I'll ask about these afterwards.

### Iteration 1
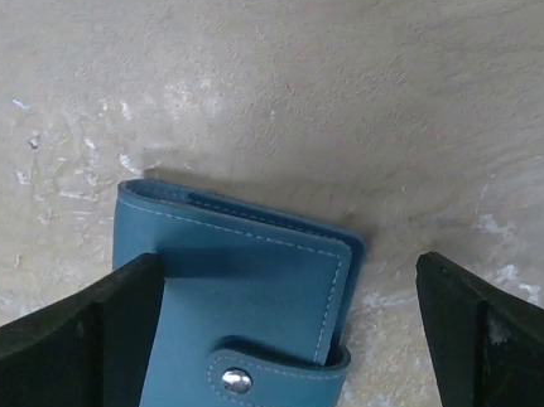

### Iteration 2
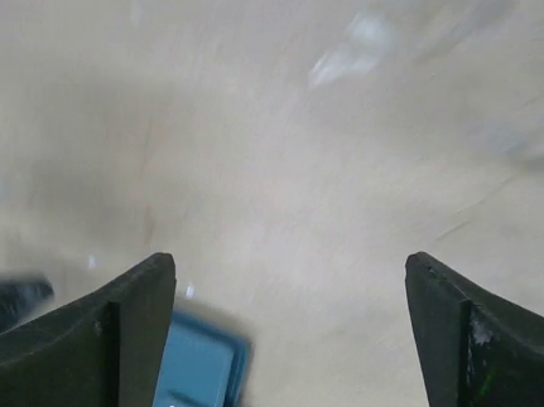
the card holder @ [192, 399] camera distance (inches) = 11.2
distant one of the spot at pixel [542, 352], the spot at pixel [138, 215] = spot at pixel [138, 215]
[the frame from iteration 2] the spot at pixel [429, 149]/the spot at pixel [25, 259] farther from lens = spot at pixel [25, 259]
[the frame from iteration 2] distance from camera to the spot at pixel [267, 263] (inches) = 10.6
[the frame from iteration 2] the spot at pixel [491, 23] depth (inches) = 8.2
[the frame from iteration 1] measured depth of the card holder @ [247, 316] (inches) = 5.9
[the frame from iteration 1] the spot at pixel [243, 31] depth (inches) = 5.4
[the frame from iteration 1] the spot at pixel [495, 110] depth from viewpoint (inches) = 5.2
